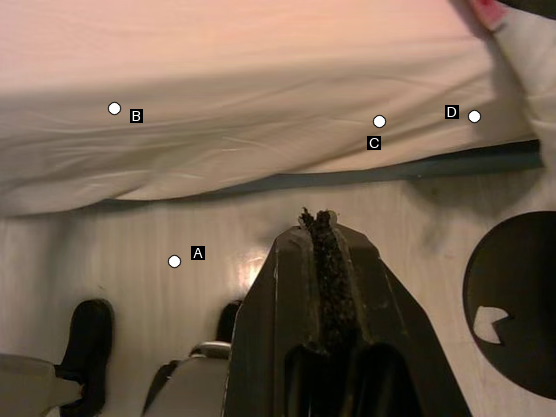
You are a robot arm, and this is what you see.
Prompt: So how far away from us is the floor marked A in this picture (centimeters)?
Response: It's about 64.5 cm away.

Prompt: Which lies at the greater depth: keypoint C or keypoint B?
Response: The more distant is keypoint C.

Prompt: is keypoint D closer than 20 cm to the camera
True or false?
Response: false

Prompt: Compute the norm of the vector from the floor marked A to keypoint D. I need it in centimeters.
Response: Best guess: 53.2 cm.

